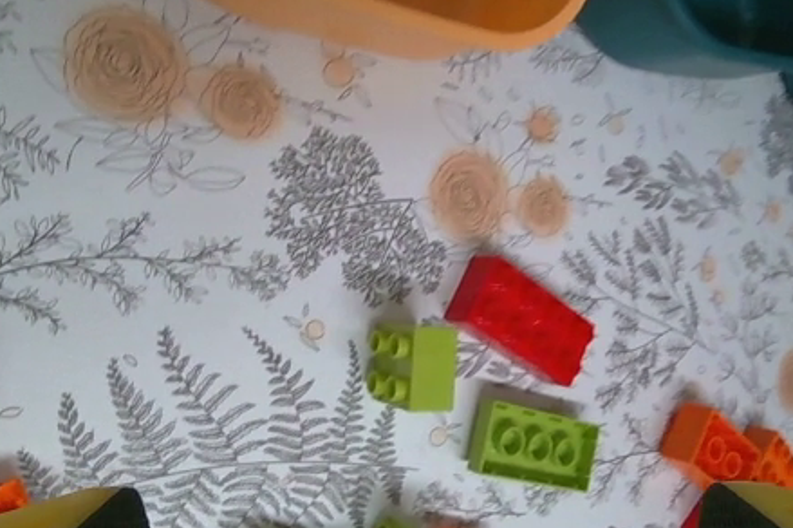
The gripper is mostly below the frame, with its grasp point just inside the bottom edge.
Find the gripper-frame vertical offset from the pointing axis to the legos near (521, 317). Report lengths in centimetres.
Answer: 8.0 centimetres down.
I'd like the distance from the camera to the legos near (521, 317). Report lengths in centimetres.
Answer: 29.9 centimetres.
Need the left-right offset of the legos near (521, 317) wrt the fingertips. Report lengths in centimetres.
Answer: 4.5 centimetres right.
